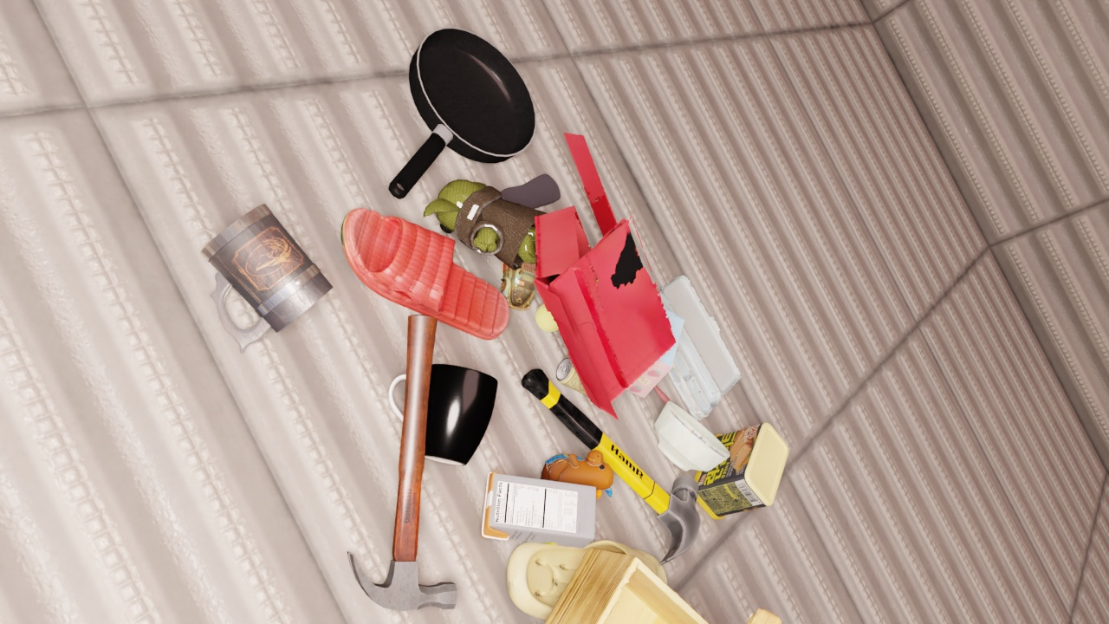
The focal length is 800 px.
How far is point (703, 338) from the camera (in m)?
1.259
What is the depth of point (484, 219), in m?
0.976
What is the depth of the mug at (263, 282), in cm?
80.4
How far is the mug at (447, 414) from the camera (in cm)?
89.1
